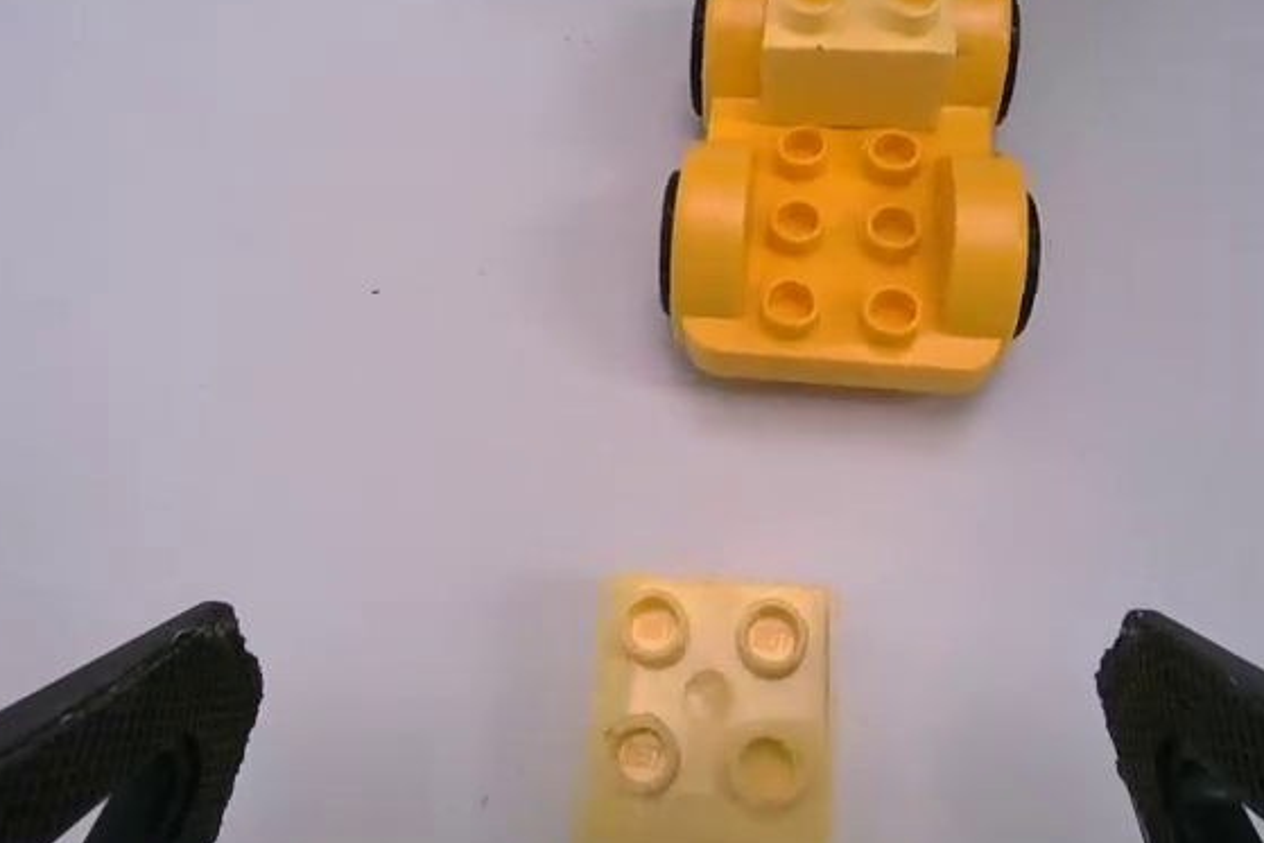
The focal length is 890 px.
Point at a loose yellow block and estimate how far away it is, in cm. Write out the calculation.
Pixel: (708, 794)
Edge pixels: (595, 724), (828, 724)
Apparent size = 828 - 595 = 233 px
Real size ≈ 3.1 cm
Distance from the camera = focal length · real size / apparent size = 890 · 3.1 / 233 = 11.8 cm
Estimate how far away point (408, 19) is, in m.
0.21
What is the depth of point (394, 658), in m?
0.14
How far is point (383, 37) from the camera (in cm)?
21.0
